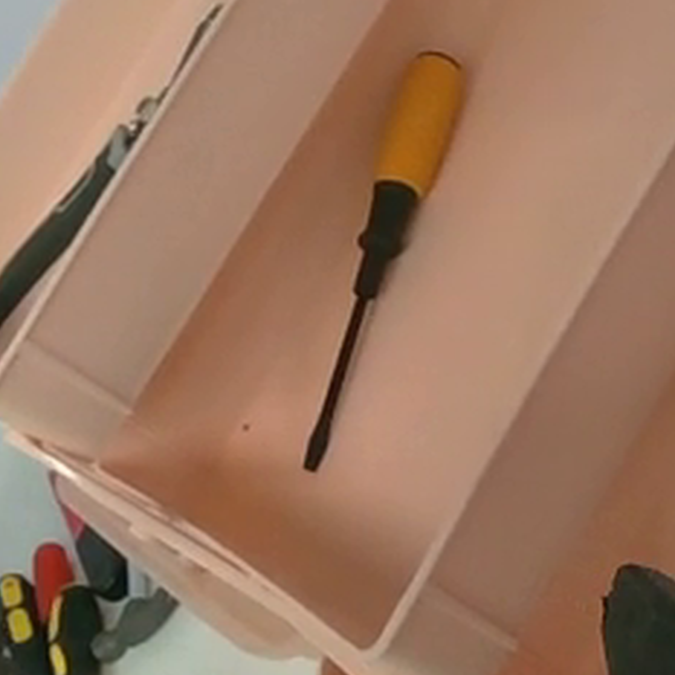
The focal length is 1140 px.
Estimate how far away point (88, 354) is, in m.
0.34
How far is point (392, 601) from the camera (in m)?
0.33
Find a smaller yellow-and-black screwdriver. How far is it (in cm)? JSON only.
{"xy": [430, 97], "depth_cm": 40.3}
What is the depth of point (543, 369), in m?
0.28
